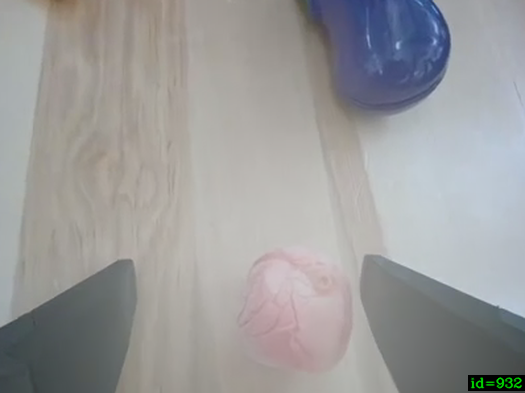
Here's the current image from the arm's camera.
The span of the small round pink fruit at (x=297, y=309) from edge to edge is 0.026 metres.
